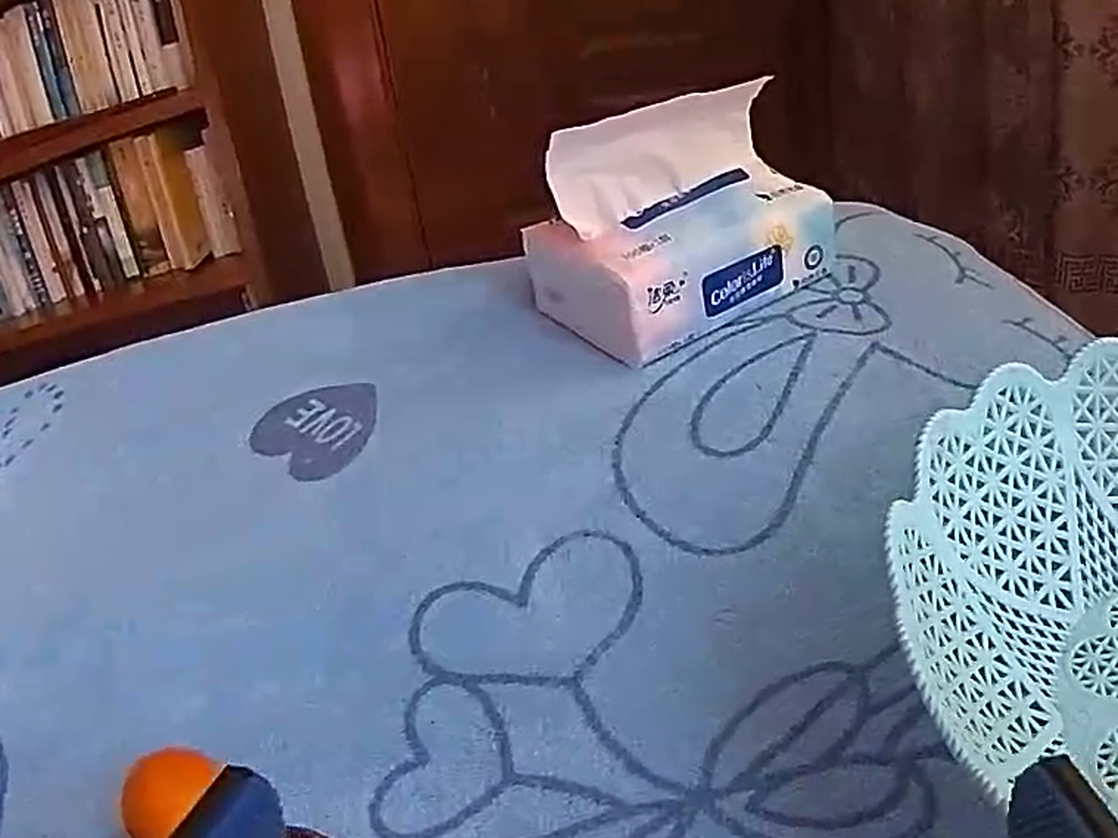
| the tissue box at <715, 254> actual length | 150 mm |
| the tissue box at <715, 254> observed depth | 389 mm |
